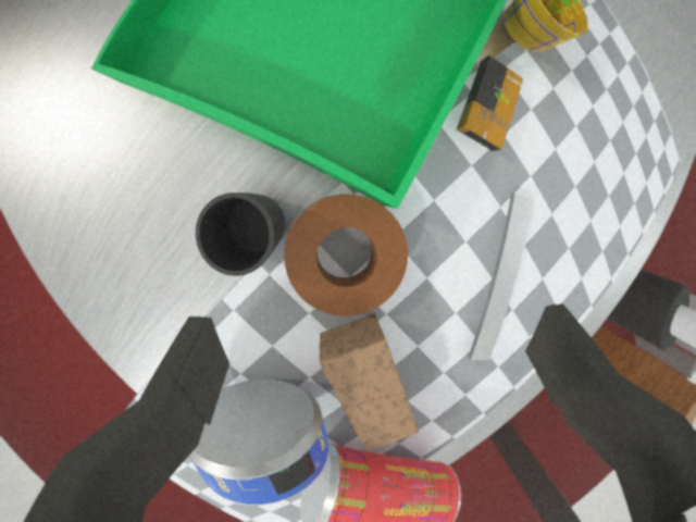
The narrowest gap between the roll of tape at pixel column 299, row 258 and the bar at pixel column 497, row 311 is 7 cm.
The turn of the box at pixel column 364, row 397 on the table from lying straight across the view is 70°.
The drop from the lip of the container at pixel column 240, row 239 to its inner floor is 4 cm.
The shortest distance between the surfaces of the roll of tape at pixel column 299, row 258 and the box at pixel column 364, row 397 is 1 cm.
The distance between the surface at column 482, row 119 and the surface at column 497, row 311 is 13 cm.
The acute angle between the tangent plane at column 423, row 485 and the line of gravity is 17°.
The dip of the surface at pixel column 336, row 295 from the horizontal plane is 0°.
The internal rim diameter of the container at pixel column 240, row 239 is 3 cm.
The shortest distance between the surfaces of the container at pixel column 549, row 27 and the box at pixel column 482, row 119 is 3 cm.
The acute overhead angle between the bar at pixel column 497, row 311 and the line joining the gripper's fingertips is 79°.
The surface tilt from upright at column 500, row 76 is 90°.
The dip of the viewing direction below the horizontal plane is 76°.
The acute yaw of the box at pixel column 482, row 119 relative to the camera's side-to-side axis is 68°.
